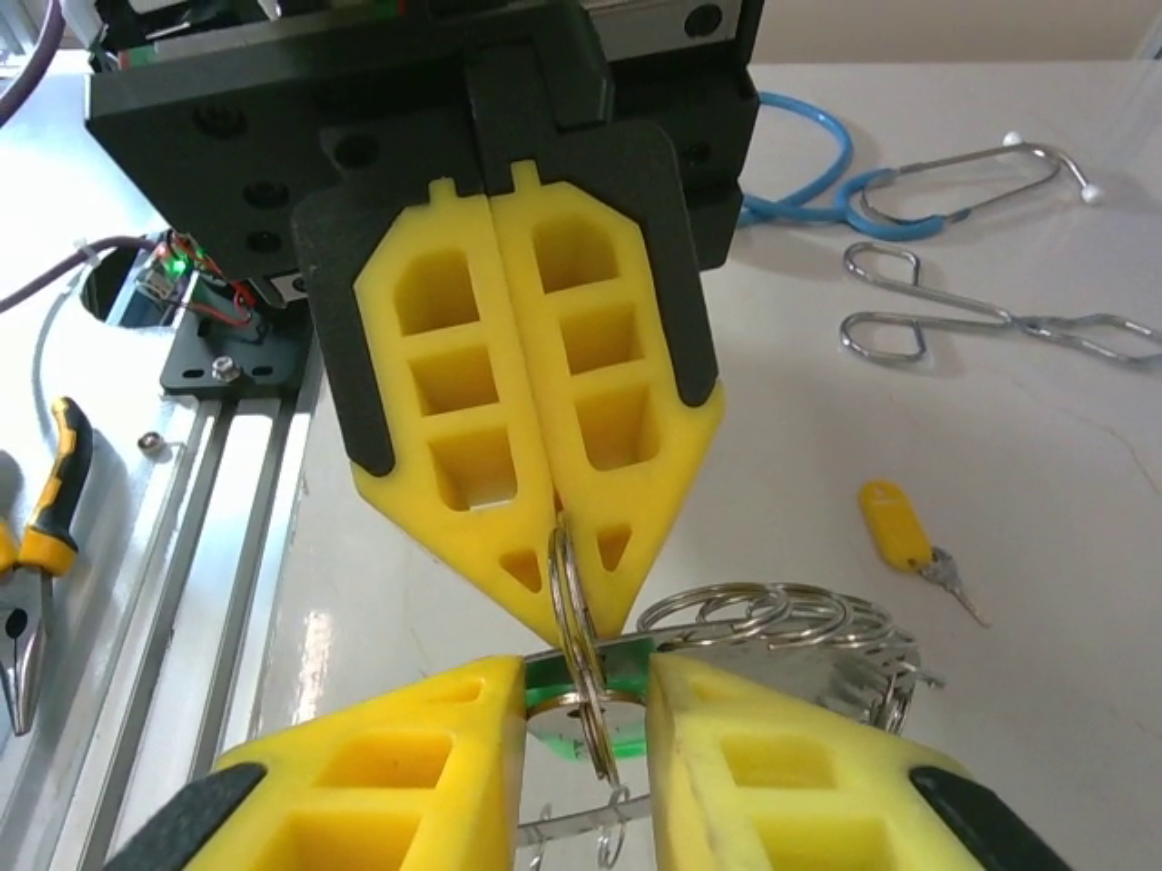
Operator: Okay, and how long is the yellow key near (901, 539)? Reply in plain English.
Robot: In the real world, the longest dimension of the yellow key near (901, 539) is about 4.6 cm.
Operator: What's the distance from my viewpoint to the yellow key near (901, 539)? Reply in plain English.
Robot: Measured from the camera, the yellow key near (901, 539) is 31.5 cm away.
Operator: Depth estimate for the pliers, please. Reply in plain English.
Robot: The distance between the lens and the pliers is 28.7 cm.
